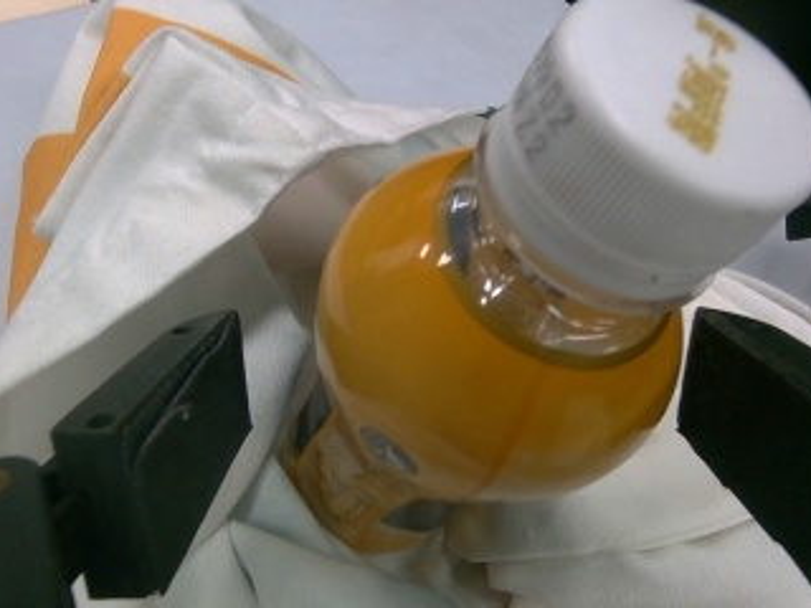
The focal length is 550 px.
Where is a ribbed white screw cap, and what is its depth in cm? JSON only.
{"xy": [655, 140], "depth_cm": 4.5}
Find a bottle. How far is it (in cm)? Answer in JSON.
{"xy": [523, 254], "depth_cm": 6.0}
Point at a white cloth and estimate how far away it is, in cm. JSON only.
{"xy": [204, 196], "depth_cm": 12.0}
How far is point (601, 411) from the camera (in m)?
0.071
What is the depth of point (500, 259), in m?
0.063
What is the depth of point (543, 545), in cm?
14.9
